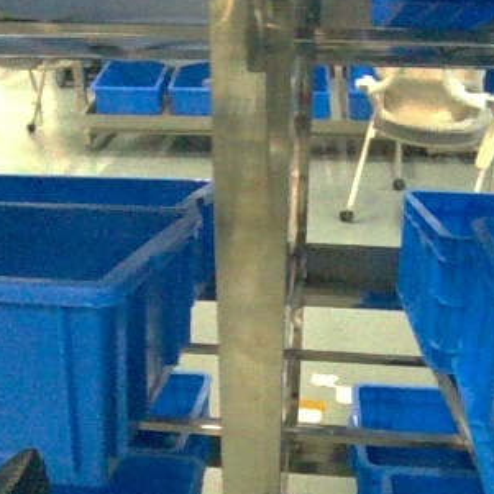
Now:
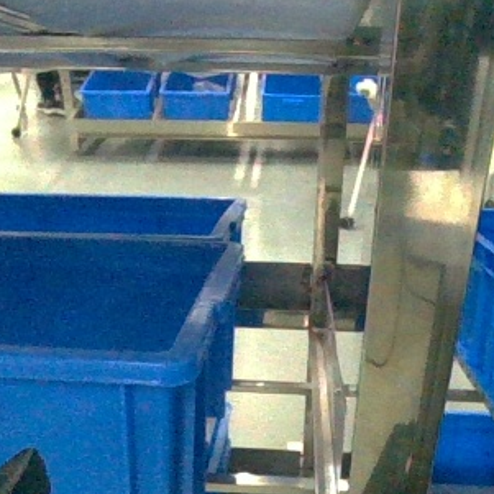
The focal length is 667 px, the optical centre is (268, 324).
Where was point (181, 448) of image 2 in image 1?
[114, 364]
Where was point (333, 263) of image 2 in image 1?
[302, 242]
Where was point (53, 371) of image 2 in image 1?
[3, 293]
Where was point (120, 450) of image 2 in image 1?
[60, 363]
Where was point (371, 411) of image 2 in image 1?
[231, 309]
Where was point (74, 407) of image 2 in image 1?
[22, 326]
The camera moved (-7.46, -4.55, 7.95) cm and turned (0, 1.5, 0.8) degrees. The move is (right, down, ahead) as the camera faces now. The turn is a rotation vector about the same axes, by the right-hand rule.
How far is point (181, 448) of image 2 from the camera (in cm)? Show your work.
Match in image 1: (114, 364)
Lens distortion: small
With the camera's turn undone = (114, 364) rotated by (0, -1.5, -0.8) degrees = (96, 367)
Disparity in x = 96 - 181 = -85 px
Pixels from centre = 96 - 268 = -172 px
Depth = (focal length * move right - pixels from centre * move ahead) / disparity = (667 * (-7.46) - (-172) * 7.95) / (-85) = (-4975.82 - (-1367.4)) / (-85) = -3608.42 / (-85) = 42.5 cm
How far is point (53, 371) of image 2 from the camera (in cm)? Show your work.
Match in image 1: (3, 293)
Lens distortion: small
With the camera's turn undone = (3, 293) rotated by (0, -1.5, -0.8) degrees = (-18, 297)
Disparity in y = 297 - 371 = -74 px
Pixels from centre = 297 - 324 = -27 px
Depth = (focal length * move down - pixels from centre * move ahead) / disparity = (667 * (-4.55) - (-27) * 7.95) / (-74) = (-3034.85 - (-214.65)) / (-74) = -2820.2 / (-74) = 38.1 cm
